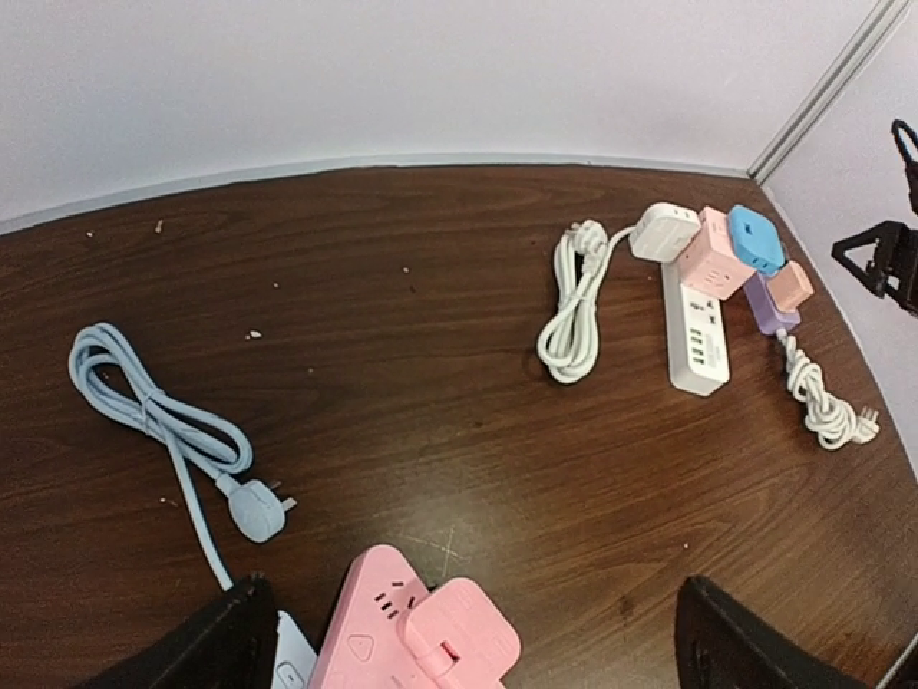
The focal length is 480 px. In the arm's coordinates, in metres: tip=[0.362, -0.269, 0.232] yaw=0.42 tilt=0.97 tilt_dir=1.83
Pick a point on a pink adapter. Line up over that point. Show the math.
Pink adapter: at (396, 635)
Spot straight below the gripper: (398, 608)
Offset right in the image ≈ -0.001 m
Offset up in the image ≈ -0.016 m
Image right, in the arm's axes = (cos(yaw), sin(yaw)) = (cos(0.42), sin(0.42)) = (0.913, 0.408)
Image up, in the arm's axes = (-sin(yaw), cos(yaw)) = (-0.408, 0.913)
Move = offset right × image right + offset up × image up = -0.001 × (0.913, 0.408) + (-0.016) × (-0.408, 0.913) = (0.006, -0.015) m
Goal = tip + move = (0.362, -0.269) + (0.006, -0.015) = (0.368, -0.284) m
Length of the move = √(0.006² + (-0.015)²) = 0.016 m
Lined up before the move (within 0.02 m)? 0.016 < 0.02, so yes
